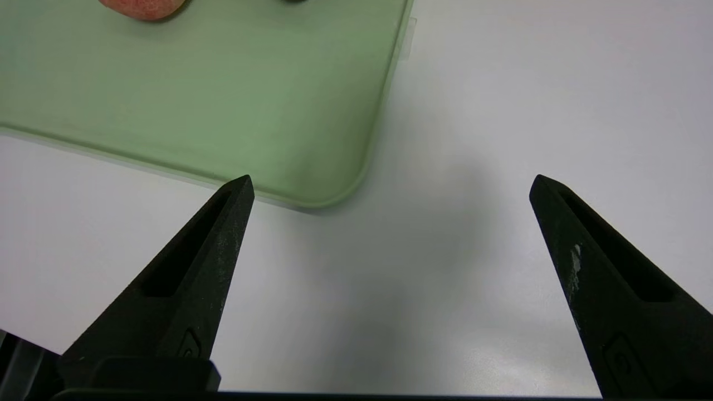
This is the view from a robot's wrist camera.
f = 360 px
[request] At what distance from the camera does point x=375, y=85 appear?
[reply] The depth is 23.2 cm.
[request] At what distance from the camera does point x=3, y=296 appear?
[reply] The depth is 26.6 cm.
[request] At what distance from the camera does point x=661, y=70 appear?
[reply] The depth is 20.2 cm.
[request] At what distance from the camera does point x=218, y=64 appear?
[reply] The depth is 25.9 cm.
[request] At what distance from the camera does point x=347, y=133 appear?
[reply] The depth is 23.1 cm.
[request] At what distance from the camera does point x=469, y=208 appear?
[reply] The depth is 21.0 cm.
